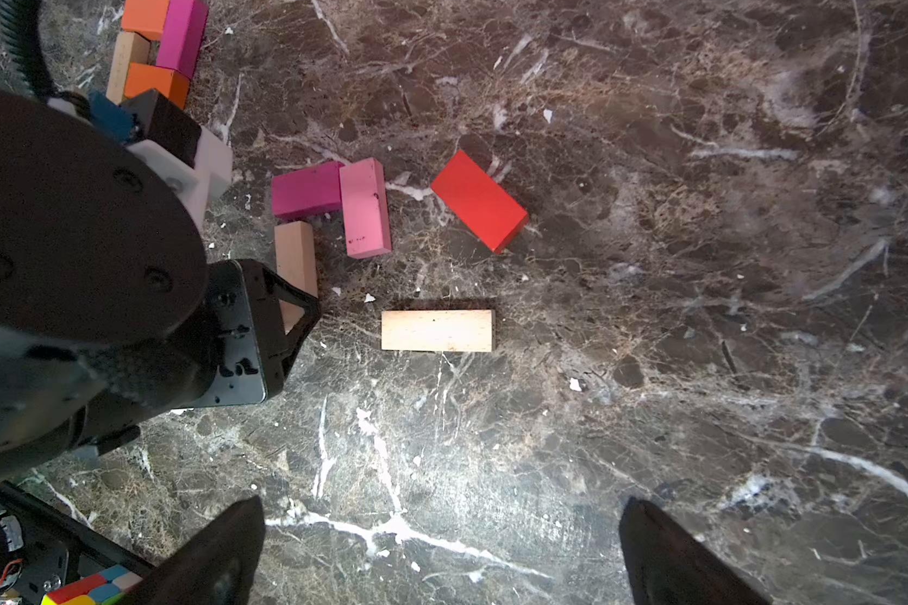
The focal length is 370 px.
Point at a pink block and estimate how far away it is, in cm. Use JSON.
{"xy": [365, 213], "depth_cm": 25.5}
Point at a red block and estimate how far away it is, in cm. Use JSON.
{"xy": [477, 199], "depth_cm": 22.9}
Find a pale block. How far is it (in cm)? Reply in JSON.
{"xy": [434, 331], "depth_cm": 23.6}
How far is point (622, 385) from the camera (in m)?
0.213
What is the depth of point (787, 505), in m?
0.187
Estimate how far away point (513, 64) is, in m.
0.240
